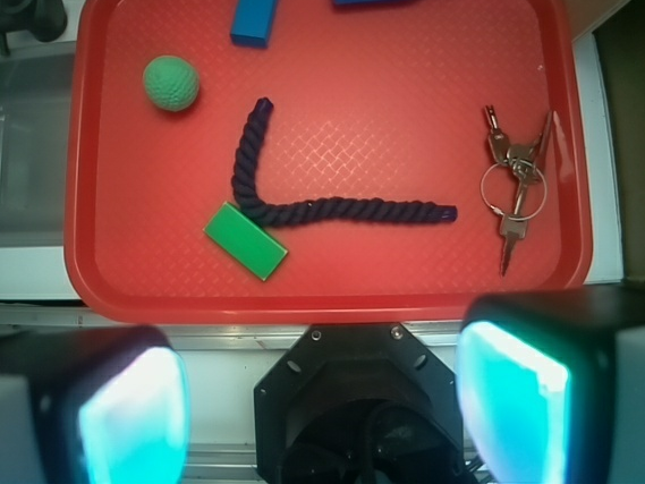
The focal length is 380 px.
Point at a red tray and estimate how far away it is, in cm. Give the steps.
Pixel: (379, 87)
Edge pixels: (70, 137), (582, 137)
Size in pixels = 582 - 70 = 512 px
Physical size ≈ 40.8 cm
Depth = focal length * physical size / size in pixels = 380 * 40.8 / 512 = 30.3 cm
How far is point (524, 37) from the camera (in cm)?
31.5
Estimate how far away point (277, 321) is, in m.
0.272
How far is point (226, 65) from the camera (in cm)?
30.9
